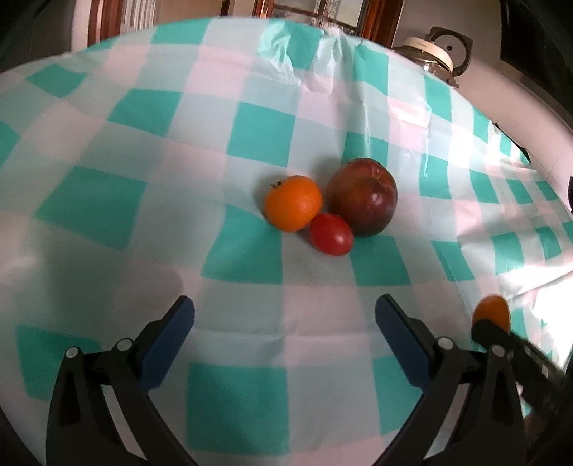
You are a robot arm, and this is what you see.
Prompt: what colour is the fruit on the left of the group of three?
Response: It's orange.

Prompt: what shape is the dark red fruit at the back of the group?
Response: roughly round

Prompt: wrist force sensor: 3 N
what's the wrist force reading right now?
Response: The wrist force sensor reads 3 N.

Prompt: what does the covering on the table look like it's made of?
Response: It looks like fabric.

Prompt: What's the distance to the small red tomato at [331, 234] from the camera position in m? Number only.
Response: 0.159

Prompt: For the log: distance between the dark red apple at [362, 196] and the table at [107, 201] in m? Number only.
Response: 0.170

